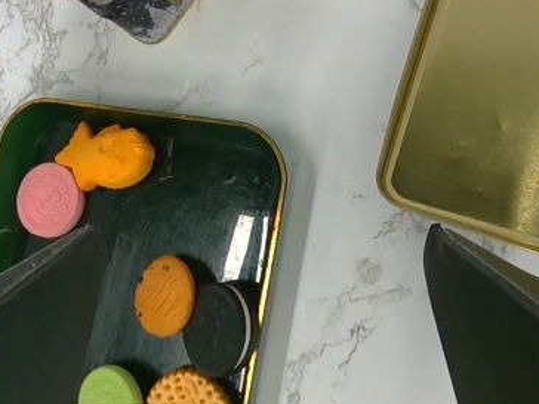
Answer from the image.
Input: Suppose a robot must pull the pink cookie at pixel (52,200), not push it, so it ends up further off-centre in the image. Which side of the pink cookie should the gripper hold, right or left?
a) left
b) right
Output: a)
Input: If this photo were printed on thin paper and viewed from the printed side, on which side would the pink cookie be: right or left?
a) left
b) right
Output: a)
